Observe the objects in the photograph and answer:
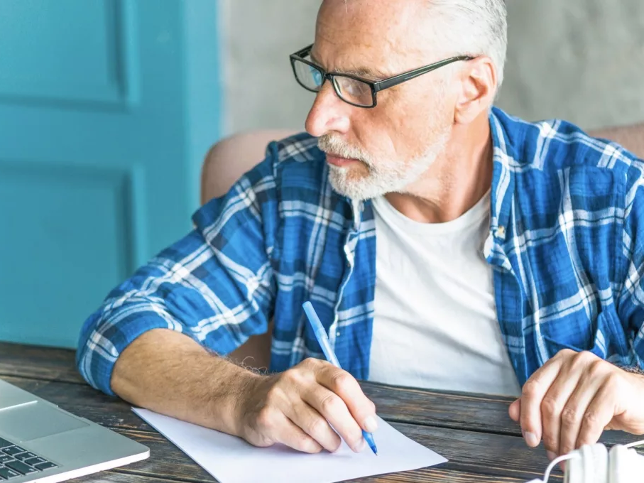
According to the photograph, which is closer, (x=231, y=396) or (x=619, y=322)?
(x=231, y=396)

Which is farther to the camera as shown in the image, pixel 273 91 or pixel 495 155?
pixel 273 91

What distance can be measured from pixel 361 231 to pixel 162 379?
0.50 metres

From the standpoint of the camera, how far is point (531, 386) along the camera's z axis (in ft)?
3.40

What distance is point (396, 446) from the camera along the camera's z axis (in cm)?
105

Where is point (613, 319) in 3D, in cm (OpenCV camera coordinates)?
(44, 12, 143)

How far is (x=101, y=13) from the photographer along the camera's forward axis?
2.62 metres

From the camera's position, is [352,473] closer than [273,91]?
Yes

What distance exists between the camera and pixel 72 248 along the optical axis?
2859mm

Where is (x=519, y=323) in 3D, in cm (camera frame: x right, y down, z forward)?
(31, 13, 147)

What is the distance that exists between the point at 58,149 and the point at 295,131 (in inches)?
46.4

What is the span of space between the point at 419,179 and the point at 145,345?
1.71ft

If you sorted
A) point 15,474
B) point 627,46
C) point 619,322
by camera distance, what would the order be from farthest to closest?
point 627,46
point 619,322
point 15,474

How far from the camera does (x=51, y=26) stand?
8.67 ft

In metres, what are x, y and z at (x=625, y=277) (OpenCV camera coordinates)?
(0.46, 0.05, 1.41)

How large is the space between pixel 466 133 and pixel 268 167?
1.13 ft

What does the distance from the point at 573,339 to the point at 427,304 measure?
243 mm

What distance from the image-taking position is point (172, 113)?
2.63 m

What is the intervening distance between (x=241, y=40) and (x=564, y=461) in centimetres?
203

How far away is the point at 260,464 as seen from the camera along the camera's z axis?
1.03m

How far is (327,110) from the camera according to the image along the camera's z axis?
1420 mm

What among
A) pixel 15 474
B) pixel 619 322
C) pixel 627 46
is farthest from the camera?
pixel 627 46

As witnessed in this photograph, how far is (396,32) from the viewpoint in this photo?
1.40 metres
